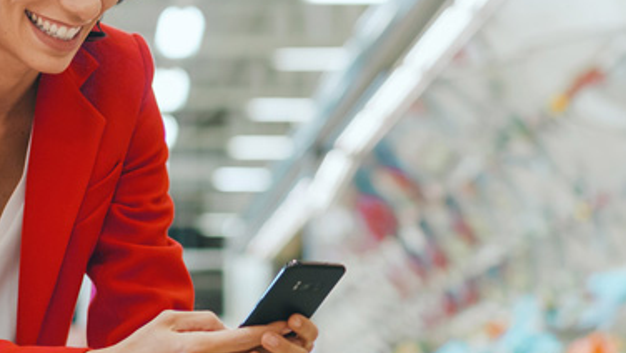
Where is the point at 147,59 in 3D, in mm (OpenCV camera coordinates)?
(-257, -182, 1781)

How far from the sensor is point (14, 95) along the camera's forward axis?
5.28 ft

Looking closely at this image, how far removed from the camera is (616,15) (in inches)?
144

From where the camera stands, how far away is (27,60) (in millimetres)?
1429

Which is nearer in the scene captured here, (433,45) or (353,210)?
(433,45)

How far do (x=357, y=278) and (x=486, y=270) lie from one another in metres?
1.57

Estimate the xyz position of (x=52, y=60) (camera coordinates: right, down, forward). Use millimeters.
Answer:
(-326, -145, 1430)

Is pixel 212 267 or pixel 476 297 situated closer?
pixel 476 297

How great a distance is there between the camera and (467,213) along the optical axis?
5.18 m

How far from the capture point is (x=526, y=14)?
3752mm

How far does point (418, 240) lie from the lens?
223 inches

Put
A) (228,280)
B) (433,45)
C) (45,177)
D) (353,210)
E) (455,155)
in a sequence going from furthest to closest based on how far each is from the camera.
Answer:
1. (228,280)
2. (353,210)
3. (455,155)
4. (433,45)
5. (45,177)

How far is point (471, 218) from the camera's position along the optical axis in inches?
203

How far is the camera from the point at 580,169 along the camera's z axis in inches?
168

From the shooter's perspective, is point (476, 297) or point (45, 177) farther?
point (476, 297)

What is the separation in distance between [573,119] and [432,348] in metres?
1.95

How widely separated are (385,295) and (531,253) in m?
1.55

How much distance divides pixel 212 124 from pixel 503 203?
11789mm

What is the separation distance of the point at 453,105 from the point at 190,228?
1887cm

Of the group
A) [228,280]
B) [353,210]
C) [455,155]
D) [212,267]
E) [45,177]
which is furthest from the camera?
[212,267]

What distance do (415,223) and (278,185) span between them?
213 cm

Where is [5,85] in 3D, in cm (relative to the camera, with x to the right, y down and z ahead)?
(-42, -12, 157)

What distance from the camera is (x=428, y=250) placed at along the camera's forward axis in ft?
18.3
